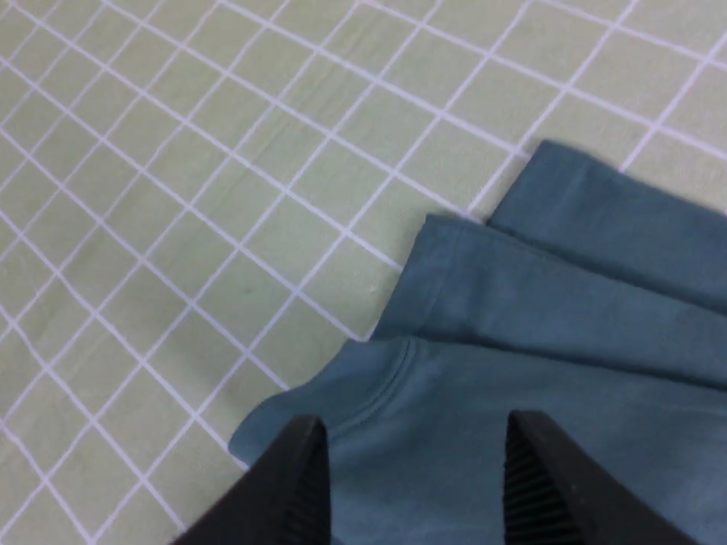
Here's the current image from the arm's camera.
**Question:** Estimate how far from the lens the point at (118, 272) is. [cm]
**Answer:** 42.6 centimeters.

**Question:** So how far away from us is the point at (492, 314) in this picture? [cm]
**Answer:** 30.3 centimeters.

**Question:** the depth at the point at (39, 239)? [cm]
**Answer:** 47.2 centimeters.

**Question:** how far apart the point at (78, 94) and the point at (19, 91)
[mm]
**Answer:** 70 millimeters.

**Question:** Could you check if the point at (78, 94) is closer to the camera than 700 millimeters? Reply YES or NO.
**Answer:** YES.

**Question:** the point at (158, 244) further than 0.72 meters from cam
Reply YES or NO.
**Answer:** NO.

